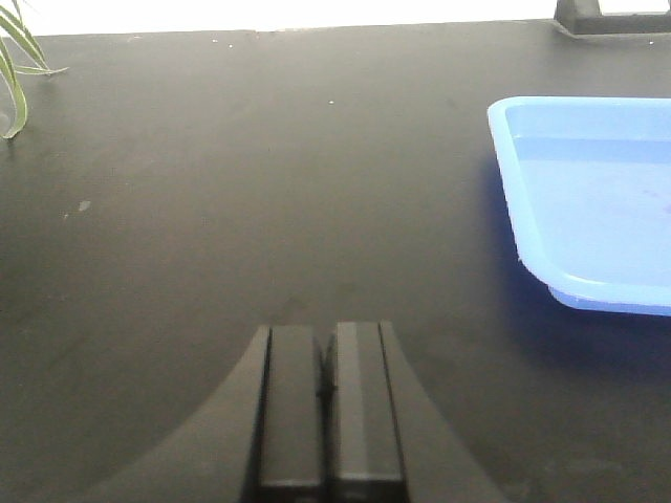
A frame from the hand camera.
- What distance is the spot at (358, 307) from the camera at, in centimeters? Answer in a sentence.
- The camera sees the spot at (358, 307) at a depth of 30.8 centimetres.
- How far would I have to move to get from the spot at (324, 111) to the spot at (198, 18) in a straight line, in centimeters? Answer in a sentence.
- The real-world distance between the spot at (324, 111) and the spot at (198, 18) is approximately 37.0 centimetres.
- Tell me the distance from the viewpoint to the spot at (324, 111). [centimeters] Answer in a sentence.
- The spot at (324, 111) has a depth from the camera of 54.2 centimetres.
- Check if the spot at (219, 336) is closer to camera than the spot at (260, 461).
- no
- Tell me how far into the scene the spot at (198, 18) sits, measured from the camera. [centimeters] Answer in a sentence.
- The z-distance from the camera to the spot at (198, 18) is 78.9 centimetres.
- Check: the spot at (340, 38) nearer than 200 centimetres to camera?
- yes
